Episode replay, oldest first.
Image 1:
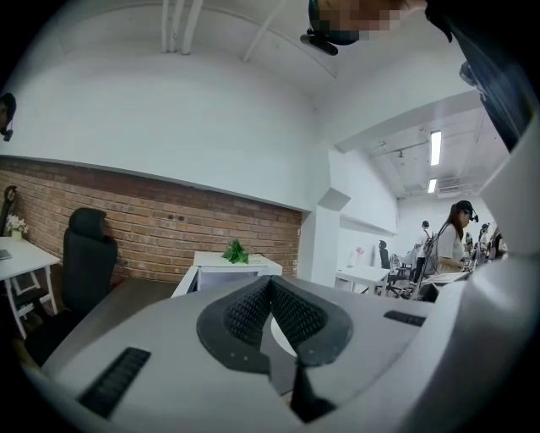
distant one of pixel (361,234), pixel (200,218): pixel (361,234)
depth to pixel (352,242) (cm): 188.6
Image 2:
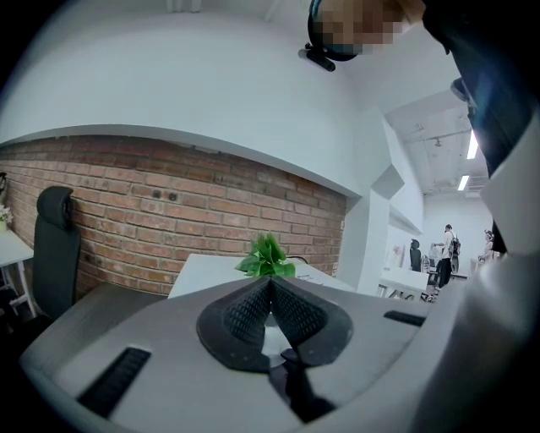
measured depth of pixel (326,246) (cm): 79.0
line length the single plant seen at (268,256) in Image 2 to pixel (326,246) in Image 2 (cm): 62.9
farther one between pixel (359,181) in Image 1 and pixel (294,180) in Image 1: pixel (359,181) in Image 1
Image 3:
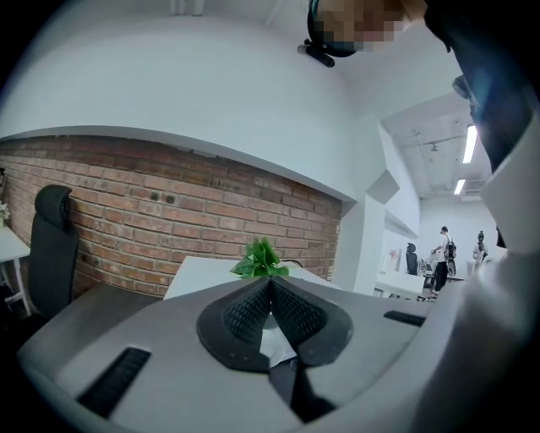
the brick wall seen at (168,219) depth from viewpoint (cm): 44.4
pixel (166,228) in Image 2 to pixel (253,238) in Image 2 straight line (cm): 38.4
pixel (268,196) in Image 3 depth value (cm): 64.0
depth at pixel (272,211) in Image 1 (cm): 111.3
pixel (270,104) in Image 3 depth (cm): 50.1
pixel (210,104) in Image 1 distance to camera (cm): 74.2
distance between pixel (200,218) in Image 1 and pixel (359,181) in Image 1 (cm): 237.6
